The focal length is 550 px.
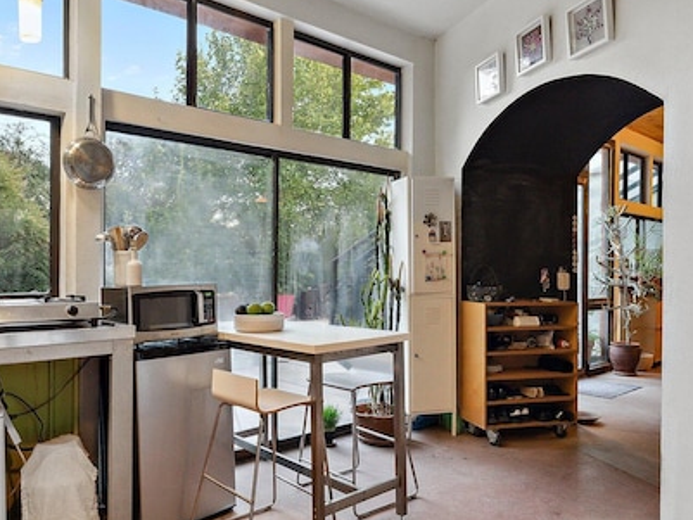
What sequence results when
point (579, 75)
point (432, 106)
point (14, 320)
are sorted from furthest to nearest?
point (432, 106), point (579, 75), point (14, 320)

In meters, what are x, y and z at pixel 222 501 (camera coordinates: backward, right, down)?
(-2.76, -0.66, 1.28)

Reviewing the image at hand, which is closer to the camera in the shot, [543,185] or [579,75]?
[579,75]

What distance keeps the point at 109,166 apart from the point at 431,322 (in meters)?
2.64

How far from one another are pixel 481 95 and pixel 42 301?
3.33 m

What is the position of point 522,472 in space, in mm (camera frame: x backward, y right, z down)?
(-3617, 1127, 1383)

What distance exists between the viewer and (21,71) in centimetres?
264

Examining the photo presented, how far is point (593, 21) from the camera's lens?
327cm

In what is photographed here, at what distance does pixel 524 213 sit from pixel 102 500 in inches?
151

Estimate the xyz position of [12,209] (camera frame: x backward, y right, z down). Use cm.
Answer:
(-269, -174, -26)

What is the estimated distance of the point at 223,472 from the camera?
9.04ft

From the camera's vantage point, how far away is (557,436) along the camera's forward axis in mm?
4454

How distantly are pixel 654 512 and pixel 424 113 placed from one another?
10.7ft

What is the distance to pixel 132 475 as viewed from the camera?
2.45 metres

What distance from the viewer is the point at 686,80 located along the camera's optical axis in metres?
2.72

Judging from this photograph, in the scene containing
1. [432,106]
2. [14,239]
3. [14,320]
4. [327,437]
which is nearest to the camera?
[14,320]

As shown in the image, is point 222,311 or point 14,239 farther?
point 222,311

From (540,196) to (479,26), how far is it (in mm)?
1459

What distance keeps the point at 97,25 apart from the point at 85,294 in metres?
1.47

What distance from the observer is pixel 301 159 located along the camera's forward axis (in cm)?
410

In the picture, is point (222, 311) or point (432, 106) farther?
point (432, 106)

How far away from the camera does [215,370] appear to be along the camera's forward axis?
255 cm

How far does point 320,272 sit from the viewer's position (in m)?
4.28
